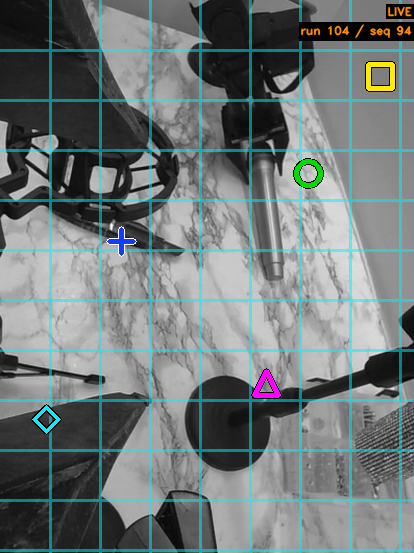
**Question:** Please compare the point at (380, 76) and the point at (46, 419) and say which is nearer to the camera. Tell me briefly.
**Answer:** That would be the point at (46, 419).

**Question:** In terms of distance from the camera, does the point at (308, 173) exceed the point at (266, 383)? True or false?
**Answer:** True.

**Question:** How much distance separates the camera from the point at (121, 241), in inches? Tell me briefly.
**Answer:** I'd say 22 inches.

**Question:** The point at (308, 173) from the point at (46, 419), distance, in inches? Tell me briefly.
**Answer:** My estimate is 30 inches.

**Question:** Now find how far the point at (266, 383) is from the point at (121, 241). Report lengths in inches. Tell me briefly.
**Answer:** It comes to 11 inches.

